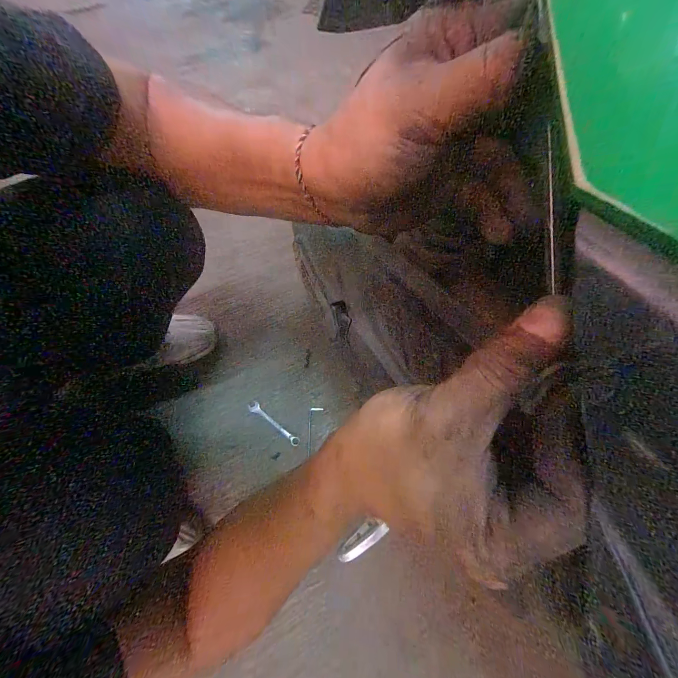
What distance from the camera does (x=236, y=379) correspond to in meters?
0.587

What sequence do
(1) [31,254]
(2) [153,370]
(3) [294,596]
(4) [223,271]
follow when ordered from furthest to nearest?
(4) [223,271]
(2) [153,370]
(3) [294,596]
(1) [31,254]

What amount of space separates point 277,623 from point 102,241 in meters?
0.604

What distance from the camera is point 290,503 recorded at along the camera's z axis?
0.529 meters

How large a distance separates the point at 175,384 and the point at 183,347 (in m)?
0.070

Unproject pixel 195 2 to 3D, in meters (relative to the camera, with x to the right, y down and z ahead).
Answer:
(-0.513, -1.203, 1.071)

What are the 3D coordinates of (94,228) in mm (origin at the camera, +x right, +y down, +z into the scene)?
(-277, -125, 339)

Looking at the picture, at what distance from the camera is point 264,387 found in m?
0.588

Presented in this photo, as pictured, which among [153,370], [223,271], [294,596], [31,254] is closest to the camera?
[31,254]

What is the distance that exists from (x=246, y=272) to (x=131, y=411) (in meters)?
0.352

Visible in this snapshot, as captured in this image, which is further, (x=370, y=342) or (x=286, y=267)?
(x=286, y=267)

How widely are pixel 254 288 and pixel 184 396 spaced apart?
264 mm

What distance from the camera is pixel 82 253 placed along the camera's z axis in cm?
35.0

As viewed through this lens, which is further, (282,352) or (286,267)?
(286,267)

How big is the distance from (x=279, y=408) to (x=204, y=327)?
216 mm

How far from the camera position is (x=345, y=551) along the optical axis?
1.577 ft

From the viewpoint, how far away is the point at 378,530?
0.479 metres

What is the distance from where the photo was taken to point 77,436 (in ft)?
1.525

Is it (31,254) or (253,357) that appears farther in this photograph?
(253,357)

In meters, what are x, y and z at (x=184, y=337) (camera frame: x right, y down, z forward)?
(-0.292, -0.002, 0.568)

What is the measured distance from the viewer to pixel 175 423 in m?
0.531

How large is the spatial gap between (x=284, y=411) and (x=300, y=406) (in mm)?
30

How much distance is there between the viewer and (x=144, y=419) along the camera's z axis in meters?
0.517
